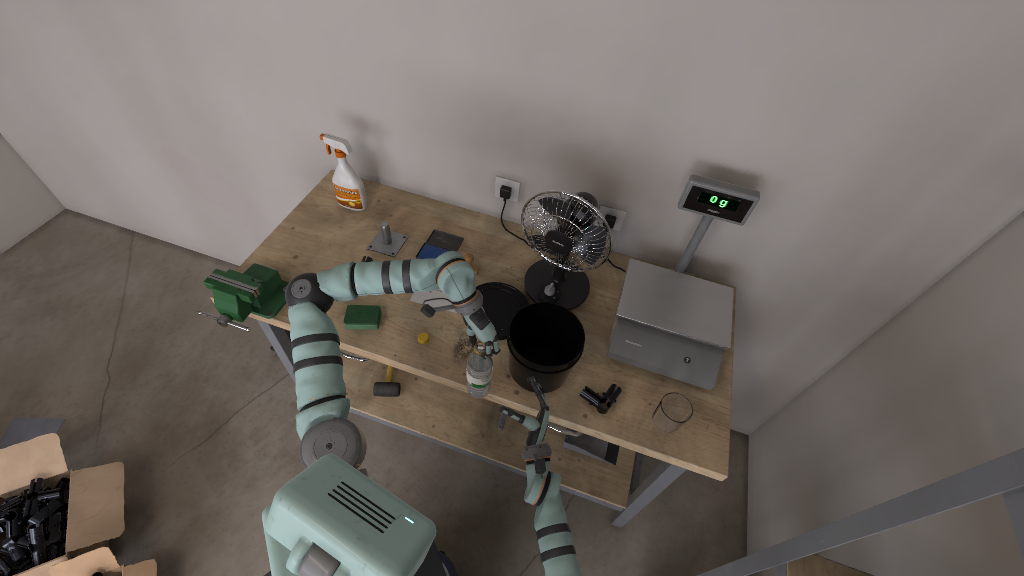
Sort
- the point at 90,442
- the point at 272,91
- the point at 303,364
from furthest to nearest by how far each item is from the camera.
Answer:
the point at 90,442, the point at 272,91, the point at 303,364

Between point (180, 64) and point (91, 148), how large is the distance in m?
0.996

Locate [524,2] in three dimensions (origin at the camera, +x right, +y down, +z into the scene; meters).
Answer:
(0.030, -0.681, 1.137)

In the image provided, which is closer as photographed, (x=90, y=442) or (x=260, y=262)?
(x=260, y=262)

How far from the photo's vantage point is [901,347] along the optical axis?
4.553 ft

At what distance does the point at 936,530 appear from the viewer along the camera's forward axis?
1.090 m

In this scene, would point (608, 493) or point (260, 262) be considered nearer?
point (260, 262)

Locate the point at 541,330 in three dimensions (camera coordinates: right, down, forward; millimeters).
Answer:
(84, 120, 1350)

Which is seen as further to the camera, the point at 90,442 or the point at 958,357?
the point at 90,442

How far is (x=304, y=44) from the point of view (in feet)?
4.663

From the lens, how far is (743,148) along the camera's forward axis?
1.227 m

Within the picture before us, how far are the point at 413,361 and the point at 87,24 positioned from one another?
1664 mm

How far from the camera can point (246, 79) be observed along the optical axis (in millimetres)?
1596

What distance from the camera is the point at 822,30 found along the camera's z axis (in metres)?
0.990

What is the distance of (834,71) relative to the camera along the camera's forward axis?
1037mm

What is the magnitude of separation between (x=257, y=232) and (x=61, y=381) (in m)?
1.054

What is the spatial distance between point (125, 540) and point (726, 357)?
2219mm

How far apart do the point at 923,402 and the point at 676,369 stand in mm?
631

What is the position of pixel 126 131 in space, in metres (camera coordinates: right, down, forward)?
(-1.639, -0.666, 2.026)

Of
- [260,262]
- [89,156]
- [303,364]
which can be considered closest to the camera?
[303,364]

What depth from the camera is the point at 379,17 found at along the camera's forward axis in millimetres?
1282

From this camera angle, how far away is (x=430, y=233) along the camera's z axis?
1.616 meters

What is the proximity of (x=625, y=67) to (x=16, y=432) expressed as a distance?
2.714 metres
